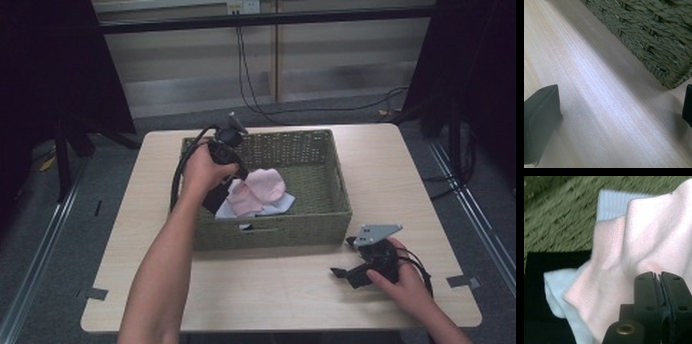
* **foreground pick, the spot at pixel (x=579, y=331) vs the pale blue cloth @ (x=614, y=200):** spot at pixel (x=579, y=331)
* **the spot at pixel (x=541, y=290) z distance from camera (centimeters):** 18.9
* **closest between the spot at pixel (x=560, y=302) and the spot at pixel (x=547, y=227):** spot at pixel (x=560, y=302)
